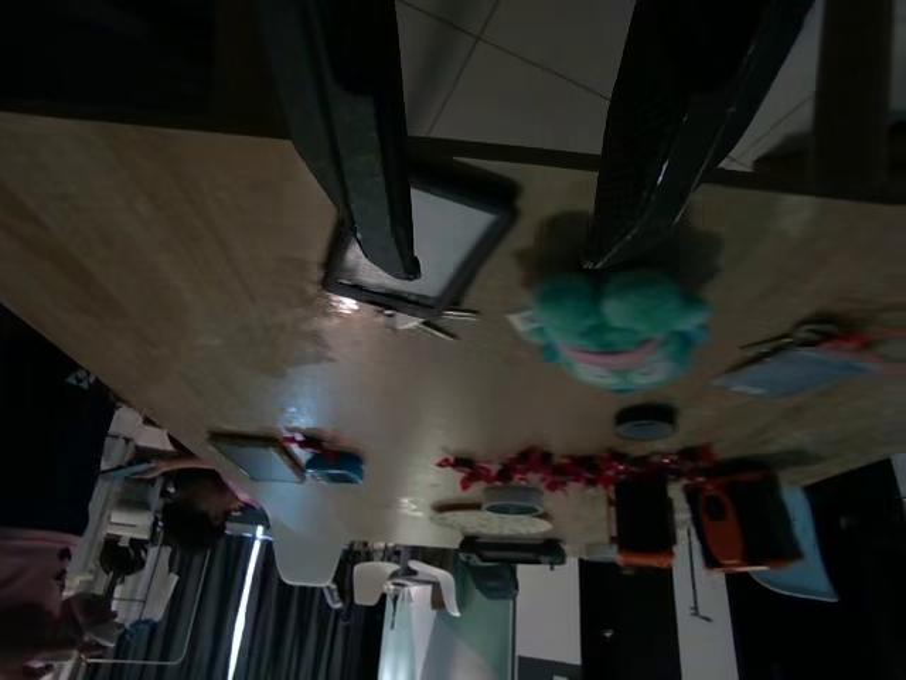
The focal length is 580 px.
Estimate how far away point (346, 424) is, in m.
0.536
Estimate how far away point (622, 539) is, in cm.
59.5
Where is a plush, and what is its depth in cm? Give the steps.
Position in the image: (624, 332)
Endpoints: (523, 331), (707, 331)
Size in pixels = 707 - 523 = 184 px
Actual size ≈ 8.8 cm
Distance from the camera = focal length * actual size / size in pixels = 580 * 8.8 / 184 = 27.7 cm
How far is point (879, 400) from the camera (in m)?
0.408
